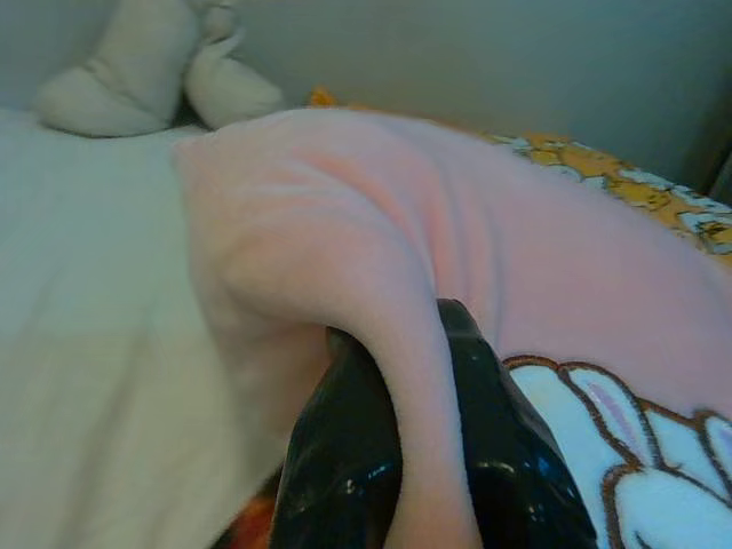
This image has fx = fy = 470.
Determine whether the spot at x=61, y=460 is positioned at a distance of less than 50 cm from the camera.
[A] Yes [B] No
[A]
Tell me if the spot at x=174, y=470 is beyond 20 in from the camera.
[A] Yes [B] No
[B]
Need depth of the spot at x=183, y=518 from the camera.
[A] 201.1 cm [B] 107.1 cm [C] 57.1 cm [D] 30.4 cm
[D]
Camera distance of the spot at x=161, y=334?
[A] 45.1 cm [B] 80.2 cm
[A]
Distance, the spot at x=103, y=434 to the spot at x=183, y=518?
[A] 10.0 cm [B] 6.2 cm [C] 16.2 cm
[A]
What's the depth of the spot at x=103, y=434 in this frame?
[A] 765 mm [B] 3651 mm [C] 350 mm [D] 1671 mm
[C]
